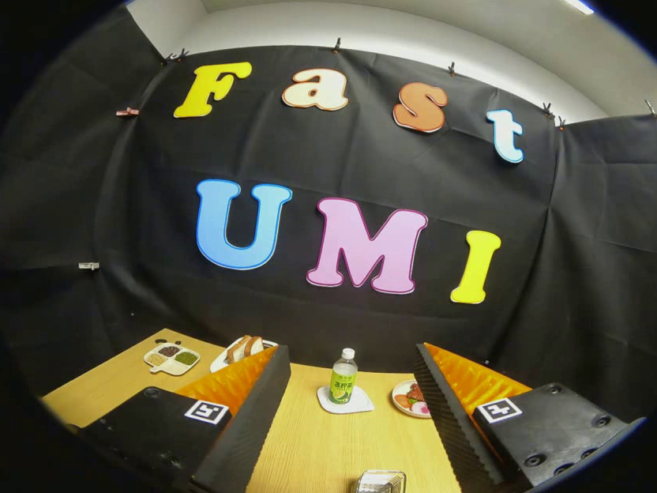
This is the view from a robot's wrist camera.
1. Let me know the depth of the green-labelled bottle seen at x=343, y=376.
54.8 centimetres
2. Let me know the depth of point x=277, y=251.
77.3 centimetres
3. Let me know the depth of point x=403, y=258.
75.9 centimetres
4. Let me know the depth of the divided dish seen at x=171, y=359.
63.0 centimetres
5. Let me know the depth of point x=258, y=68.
71.1 centimetres
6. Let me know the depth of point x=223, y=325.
80.6 centimetres
